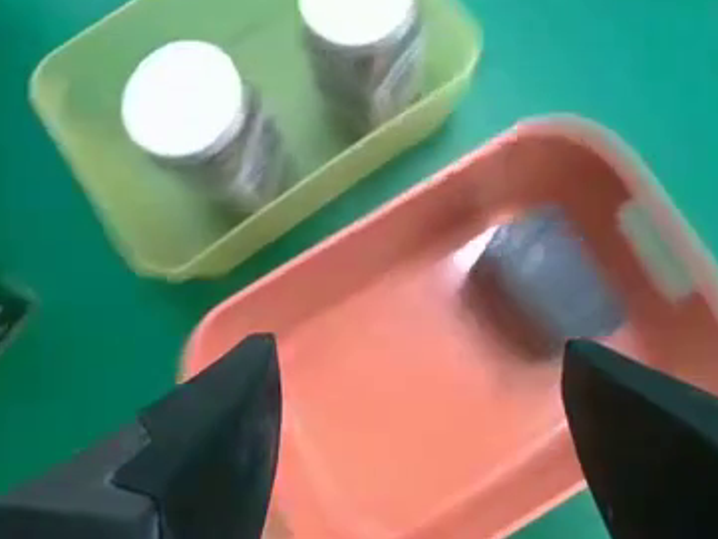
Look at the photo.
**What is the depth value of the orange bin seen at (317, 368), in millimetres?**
337

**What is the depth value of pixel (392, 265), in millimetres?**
334

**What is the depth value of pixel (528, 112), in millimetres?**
355

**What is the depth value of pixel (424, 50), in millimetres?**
322

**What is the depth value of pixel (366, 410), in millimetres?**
331

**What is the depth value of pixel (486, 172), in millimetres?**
284

